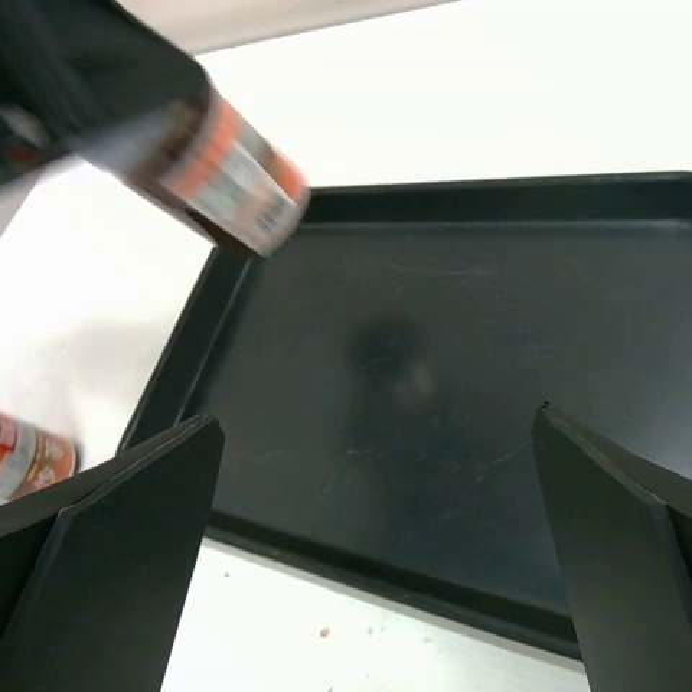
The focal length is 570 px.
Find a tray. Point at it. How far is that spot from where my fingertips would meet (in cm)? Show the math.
Where the fingertips would meet: at (375, 424), depth ≈ 14.9 cm
Tray: at (374, 366), depth ≈ 34.1 cm
Forward = object depth - fingertip depth = 34.1 - 14.9 = 19.2 cm
Right of the fingertips ≈ -0.7 cm
Down from the fingertips ≈ -1.0 cm
Total distance = √(forward² + right² + down²) = √(19.2² + (-0.7)² + (-1.0)²) = 19.2 cm
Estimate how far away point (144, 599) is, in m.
0.10
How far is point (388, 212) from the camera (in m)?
0.38
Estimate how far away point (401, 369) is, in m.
0.33
